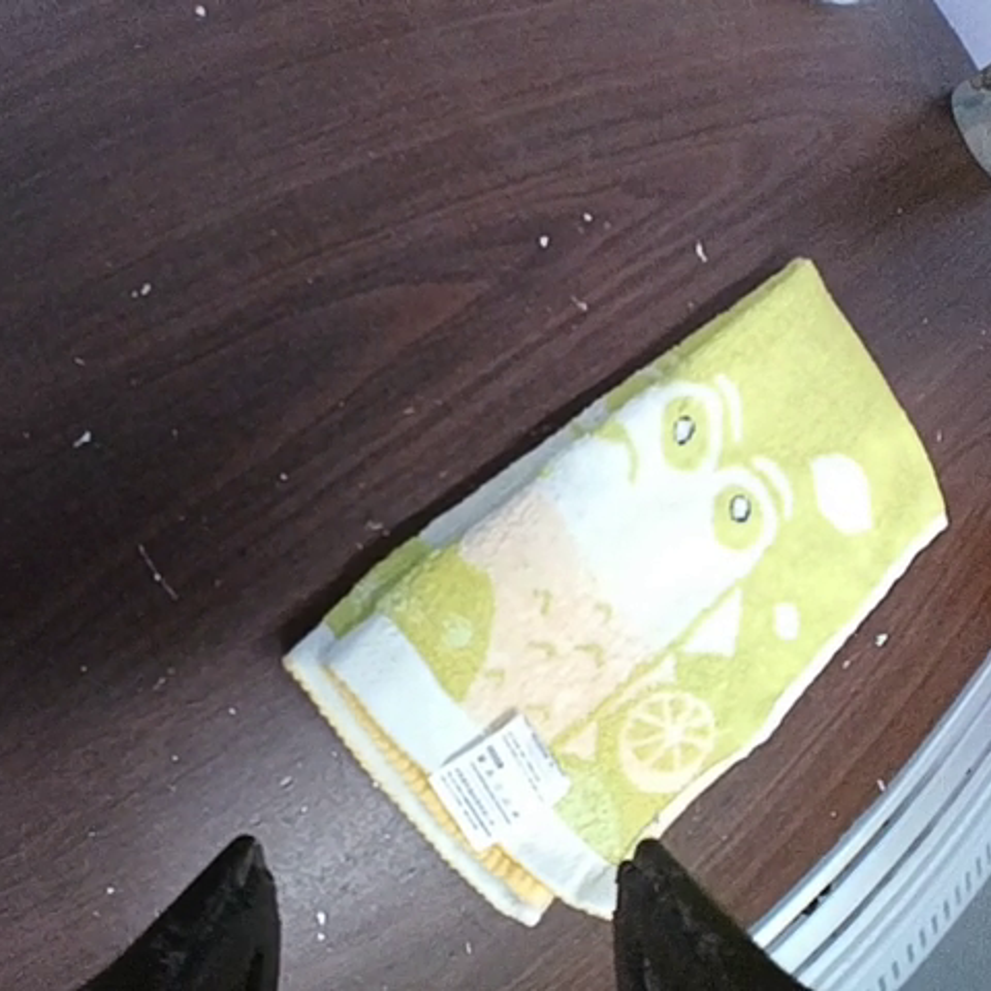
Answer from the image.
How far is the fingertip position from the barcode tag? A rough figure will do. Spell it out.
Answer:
Ten centimetres
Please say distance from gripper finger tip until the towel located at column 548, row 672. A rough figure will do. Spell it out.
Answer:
Eleven centimetres
